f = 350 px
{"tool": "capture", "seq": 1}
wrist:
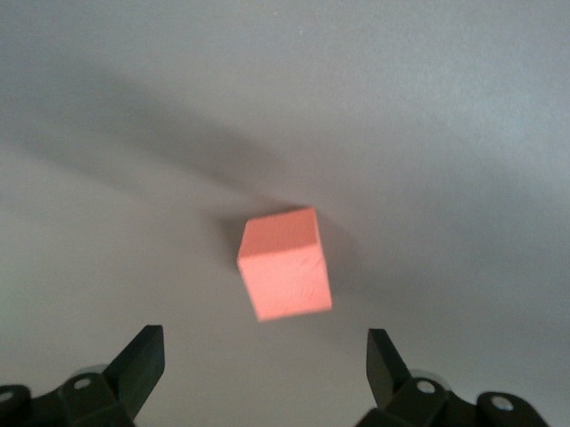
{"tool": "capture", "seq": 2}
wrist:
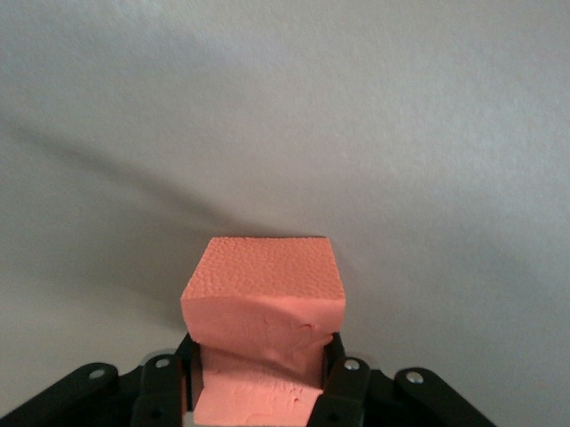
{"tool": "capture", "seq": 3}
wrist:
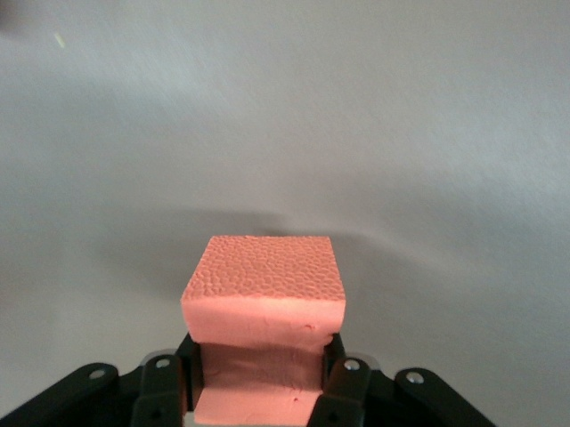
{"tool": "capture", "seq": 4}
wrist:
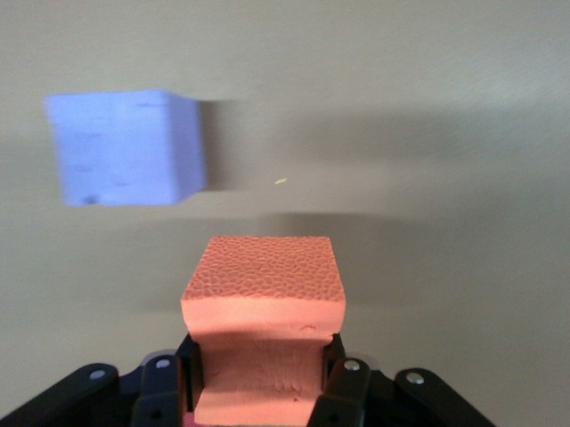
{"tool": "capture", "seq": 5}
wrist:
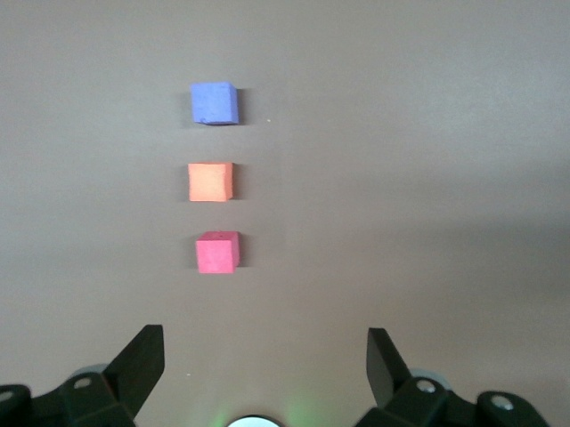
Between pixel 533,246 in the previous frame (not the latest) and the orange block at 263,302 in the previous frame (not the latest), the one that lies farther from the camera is pixel 533,246 in the previous frame (not the latest).
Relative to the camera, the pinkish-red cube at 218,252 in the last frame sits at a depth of 23.0 in.
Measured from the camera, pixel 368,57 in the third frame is 7.9 in away.
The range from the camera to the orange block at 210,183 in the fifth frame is 21.9 in.
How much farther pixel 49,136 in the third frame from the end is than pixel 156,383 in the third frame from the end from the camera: 4.7 in.
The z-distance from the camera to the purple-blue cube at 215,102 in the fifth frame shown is 21.0 in.
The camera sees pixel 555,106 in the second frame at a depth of 6.0 in.
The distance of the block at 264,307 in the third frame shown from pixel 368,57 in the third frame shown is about 6.2 in.
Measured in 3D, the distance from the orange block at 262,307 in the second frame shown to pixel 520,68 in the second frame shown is 5.8 in.
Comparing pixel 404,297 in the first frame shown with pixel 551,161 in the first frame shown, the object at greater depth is pixel 404,297 in the first frame shown.
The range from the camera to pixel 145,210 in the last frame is 25.0 in.
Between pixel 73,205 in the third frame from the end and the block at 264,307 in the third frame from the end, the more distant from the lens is pixel 73,205 in the third frame from the end.
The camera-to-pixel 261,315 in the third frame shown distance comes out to 4.8 in.
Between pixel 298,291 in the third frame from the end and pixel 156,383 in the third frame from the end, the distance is 2.1 in.
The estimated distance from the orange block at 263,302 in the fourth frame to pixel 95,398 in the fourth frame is 2.3 in.
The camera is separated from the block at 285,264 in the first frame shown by 9.8 in.
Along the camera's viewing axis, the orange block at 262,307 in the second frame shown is 4.9 in out.
